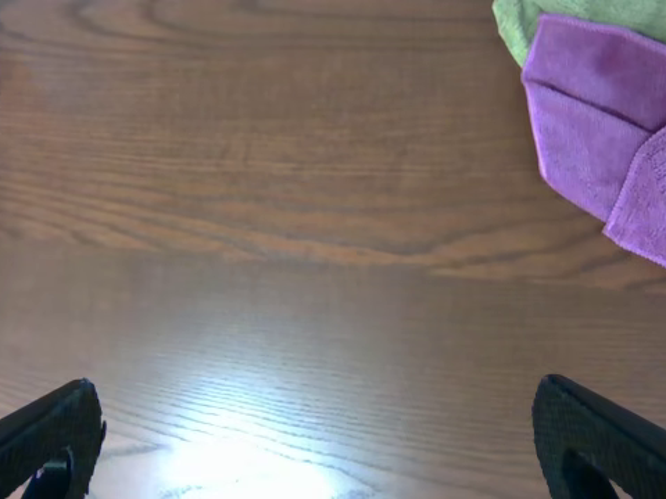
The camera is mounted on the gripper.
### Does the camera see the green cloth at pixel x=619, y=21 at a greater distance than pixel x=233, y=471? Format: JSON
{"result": false}

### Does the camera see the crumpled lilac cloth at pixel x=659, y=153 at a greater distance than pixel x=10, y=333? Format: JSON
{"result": false}

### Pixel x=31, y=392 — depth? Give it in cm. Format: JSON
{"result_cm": 42.9}

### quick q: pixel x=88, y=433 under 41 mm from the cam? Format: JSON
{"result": false}

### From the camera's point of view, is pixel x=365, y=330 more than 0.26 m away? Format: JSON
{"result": true}

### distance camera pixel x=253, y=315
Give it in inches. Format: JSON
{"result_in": 15.6}

